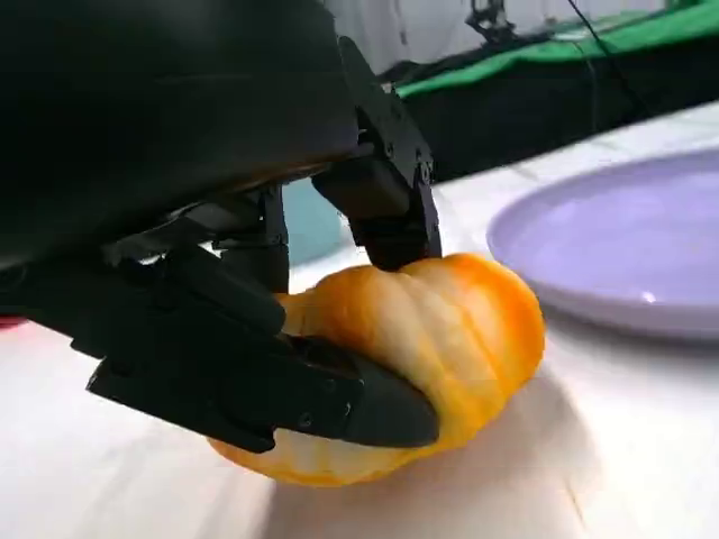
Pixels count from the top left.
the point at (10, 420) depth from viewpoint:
28.0 centimetres
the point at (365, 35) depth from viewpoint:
186.0 centimetres
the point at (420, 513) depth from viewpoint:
13.9 centimetres
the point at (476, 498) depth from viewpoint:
13.8 centimetres
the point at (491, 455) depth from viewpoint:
15.2 centimetres
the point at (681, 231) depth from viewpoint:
25.1 centimetres
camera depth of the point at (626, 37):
73.5 centimetres
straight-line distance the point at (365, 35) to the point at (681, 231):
189.3 centimetres
